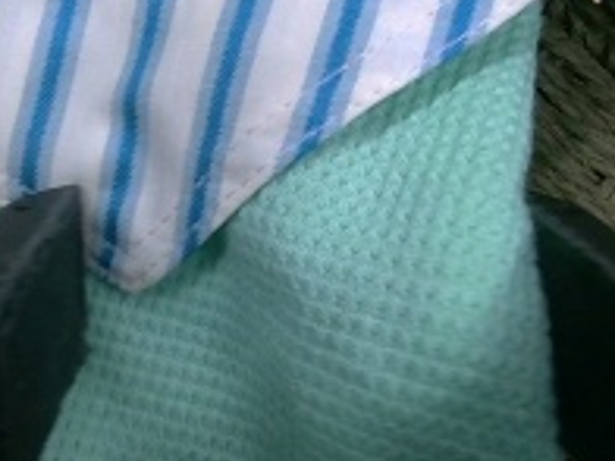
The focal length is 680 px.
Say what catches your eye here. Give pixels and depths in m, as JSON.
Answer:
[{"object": "green waffle cloth", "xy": [315, 440], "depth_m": 0.084}]

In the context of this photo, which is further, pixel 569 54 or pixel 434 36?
pixel 569 54

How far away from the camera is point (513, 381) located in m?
0.081

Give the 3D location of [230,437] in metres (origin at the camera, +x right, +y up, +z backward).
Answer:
(-0.010, -0.027, -0.092)

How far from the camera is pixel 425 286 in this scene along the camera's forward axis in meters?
0.080

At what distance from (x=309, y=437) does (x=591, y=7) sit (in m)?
0.108

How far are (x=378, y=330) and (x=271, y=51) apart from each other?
0.119 ft

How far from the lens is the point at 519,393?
0.082 m

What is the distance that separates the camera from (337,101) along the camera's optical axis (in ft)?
0.282

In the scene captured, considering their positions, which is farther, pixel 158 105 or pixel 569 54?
pixel 569 54

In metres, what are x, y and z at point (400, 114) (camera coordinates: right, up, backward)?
(0.011, 0.015, -0.086)

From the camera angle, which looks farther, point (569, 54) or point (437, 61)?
point (569, 54)

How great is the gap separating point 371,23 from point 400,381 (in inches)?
1.65

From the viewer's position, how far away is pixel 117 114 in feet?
0.327

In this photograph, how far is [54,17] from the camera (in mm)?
103

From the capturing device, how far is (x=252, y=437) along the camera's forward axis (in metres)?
0.091

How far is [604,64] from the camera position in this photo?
14.9cm
